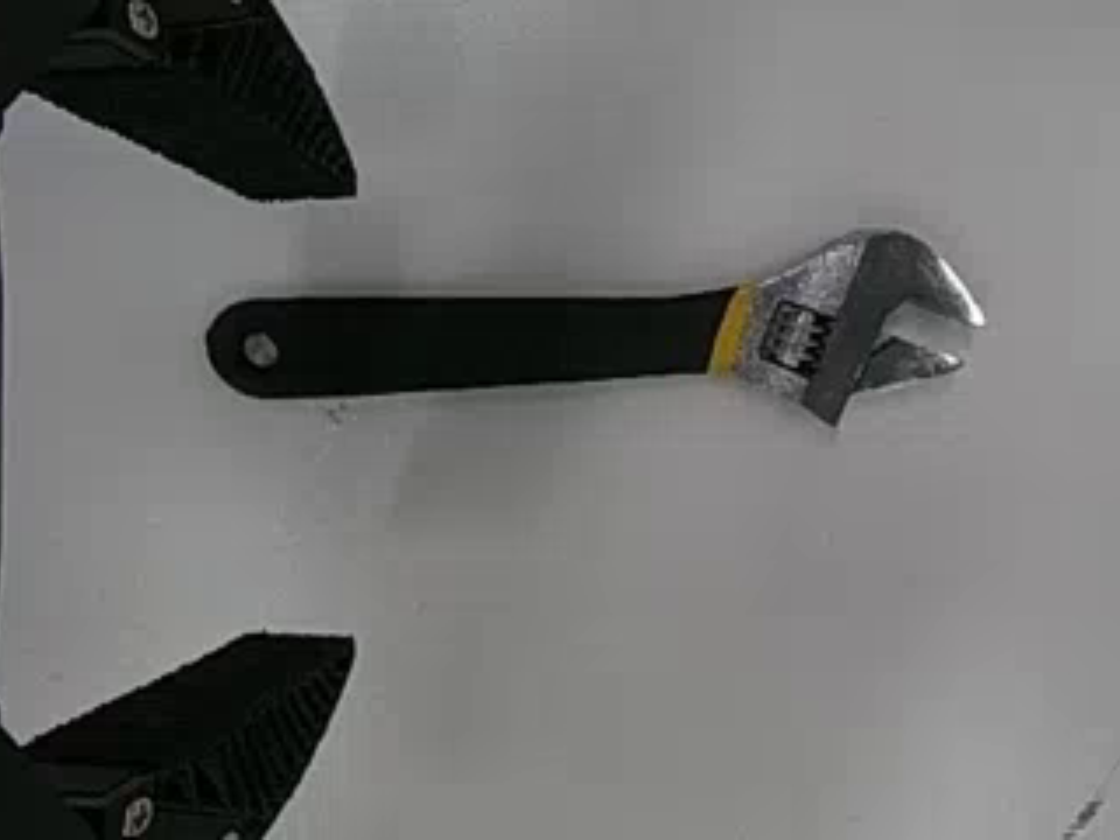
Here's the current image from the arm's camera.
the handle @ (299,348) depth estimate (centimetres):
19.2
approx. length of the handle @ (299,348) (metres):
0.127
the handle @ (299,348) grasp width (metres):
0.022
